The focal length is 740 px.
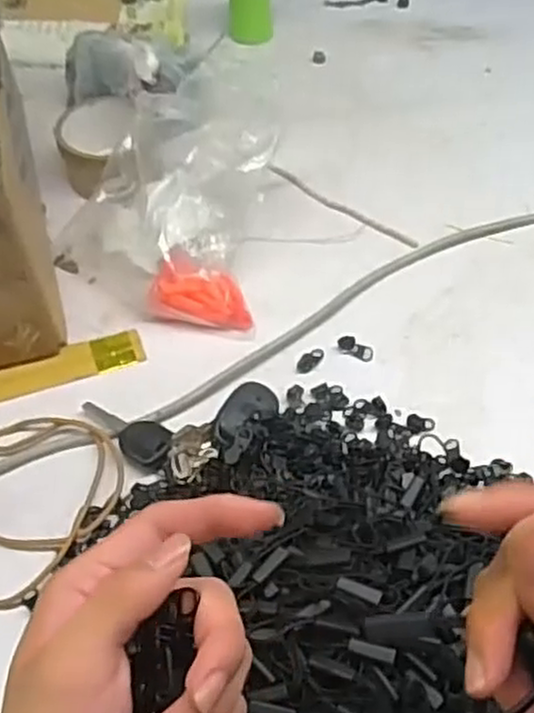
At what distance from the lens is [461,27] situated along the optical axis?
0.860 meters

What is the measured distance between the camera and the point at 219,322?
0.580 metres

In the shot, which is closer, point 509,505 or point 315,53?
point 509,505

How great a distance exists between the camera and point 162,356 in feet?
1.878

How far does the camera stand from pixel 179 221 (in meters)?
0.592

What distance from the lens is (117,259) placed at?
62.9 centimetres

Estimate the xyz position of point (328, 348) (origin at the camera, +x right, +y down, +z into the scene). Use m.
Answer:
(0.047, -0.005, 0.573)

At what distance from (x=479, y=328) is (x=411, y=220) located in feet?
0.432

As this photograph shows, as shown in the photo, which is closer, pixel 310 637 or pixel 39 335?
pixel 310 637

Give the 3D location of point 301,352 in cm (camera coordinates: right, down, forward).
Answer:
(2.7, -0.2, 57.2)

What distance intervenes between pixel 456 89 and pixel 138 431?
50.7cm

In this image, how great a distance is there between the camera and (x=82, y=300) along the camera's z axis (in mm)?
614

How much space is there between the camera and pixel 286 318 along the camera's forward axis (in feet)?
1.955

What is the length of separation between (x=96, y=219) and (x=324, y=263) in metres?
0.193

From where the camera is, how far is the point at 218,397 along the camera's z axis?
0.537 metres

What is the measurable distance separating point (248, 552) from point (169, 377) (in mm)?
197

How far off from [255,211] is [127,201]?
0.108m

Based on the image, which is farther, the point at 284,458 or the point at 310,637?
the point at 284,458

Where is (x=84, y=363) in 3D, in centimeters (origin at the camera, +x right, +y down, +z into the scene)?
(-13.7, 0.7, 57.1)

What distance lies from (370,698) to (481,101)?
24.50 inches

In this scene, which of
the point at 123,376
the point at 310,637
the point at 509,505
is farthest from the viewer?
the point at 123,376

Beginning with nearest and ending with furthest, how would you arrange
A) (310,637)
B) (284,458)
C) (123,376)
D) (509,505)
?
(509,505), (310,637), (284,458), (123,376)

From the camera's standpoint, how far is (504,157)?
71.1cm
